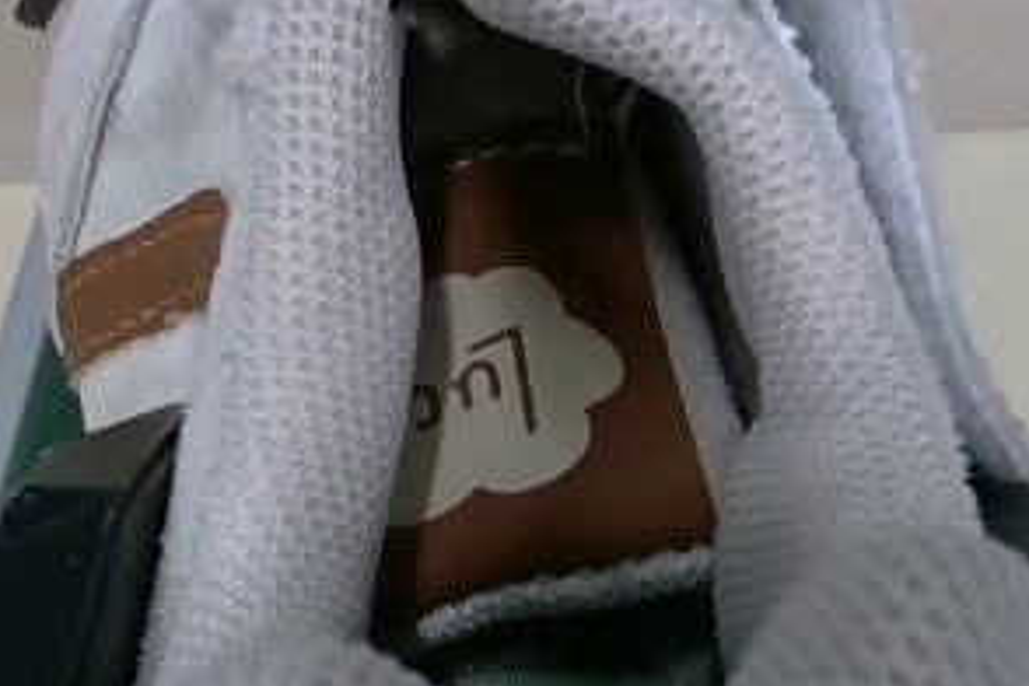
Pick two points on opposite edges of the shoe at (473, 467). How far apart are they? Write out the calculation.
Physical size ≈ 4.7 cm
Endpoints: (178, 491), (1015, 424)
Apparent size = √((1015 − 178)² + (491 − 424)²) = 840 px
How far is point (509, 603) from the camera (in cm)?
7.8
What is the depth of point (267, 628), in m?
0.07
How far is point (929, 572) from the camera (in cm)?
6.0
